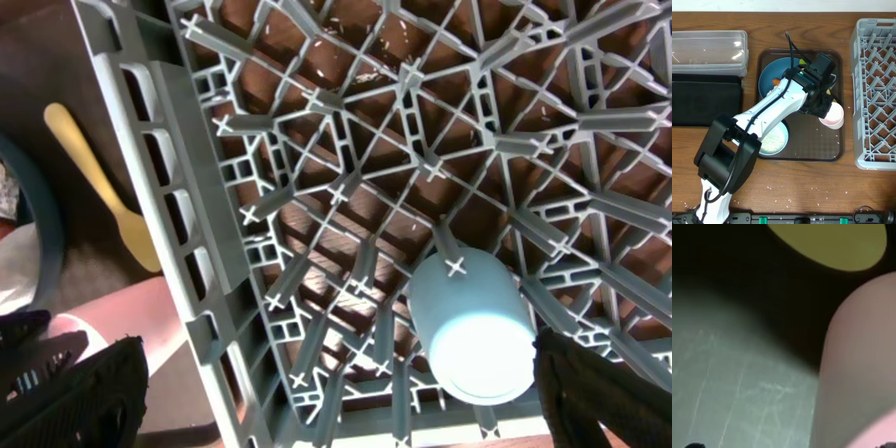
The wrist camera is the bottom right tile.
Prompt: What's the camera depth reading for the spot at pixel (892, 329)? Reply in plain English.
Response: The camera is 10.3 centimetres from the spot at pixel (892, 329).

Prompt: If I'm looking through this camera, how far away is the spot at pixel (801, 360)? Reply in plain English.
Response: Its depth is about 15.8 centimetres.

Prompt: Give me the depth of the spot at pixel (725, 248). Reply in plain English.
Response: Close to 14.0 centimetres.

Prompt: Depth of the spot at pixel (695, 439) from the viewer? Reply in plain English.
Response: Maybe 15.6 centimetres.

